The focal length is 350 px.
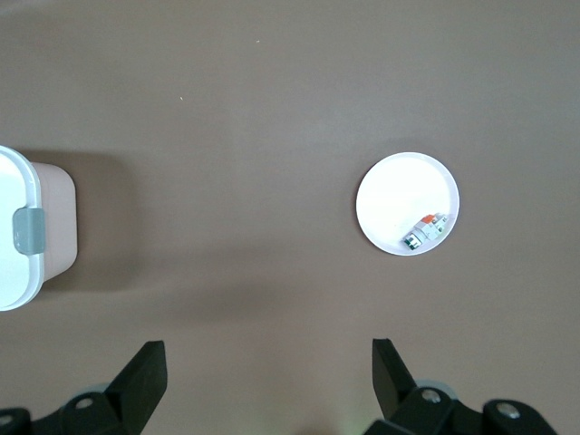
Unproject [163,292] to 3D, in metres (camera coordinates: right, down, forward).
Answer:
(-0.241, 0.138, 0.656)

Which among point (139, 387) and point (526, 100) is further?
point (526, 100)

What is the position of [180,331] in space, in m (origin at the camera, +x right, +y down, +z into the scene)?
(-0.212, 0.214, 0.664)

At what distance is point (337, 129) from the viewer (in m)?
0.625

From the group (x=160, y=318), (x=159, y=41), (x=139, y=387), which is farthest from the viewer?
(x=160, y=318)

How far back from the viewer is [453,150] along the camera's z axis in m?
0.629

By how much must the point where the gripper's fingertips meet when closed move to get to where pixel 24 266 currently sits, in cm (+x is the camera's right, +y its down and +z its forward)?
(-37.1, 0.8, 33.0)

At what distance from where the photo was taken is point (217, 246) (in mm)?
647

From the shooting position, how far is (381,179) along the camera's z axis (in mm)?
629

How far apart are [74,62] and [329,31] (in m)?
0.450

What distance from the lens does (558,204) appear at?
64.0 centimetres

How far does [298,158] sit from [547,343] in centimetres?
59.6

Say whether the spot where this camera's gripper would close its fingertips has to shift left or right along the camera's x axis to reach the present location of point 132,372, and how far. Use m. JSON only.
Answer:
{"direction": "left", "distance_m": 0.046}

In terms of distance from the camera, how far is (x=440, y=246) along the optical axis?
648 mm

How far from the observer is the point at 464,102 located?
0.620 m

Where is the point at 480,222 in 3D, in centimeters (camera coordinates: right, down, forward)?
(34.8, 0.7, 64.4)

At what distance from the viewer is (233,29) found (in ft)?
1.988

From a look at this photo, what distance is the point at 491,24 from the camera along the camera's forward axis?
1.989 ft

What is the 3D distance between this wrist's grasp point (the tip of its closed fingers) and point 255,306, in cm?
51.0

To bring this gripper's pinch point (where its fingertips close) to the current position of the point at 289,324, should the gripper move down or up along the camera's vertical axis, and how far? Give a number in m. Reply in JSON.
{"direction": "down", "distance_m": 0.141}

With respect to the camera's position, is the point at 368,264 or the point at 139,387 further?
the point at 368,264

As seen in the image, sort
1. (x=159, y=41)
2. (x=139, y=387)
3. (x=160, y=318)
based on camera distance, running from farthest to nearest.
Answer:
(x=160, y=318) → (x=159, y=41) → (x=139, y=387)

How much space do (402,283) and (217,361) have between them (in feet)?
1.253

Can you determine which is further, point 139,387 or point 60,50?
point 60,50

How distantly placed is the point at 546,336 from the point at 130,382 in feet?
2.599

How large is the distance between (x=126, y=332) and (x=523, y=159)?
31.66 inches

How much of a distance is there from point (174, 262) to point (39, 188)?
244 millimetres
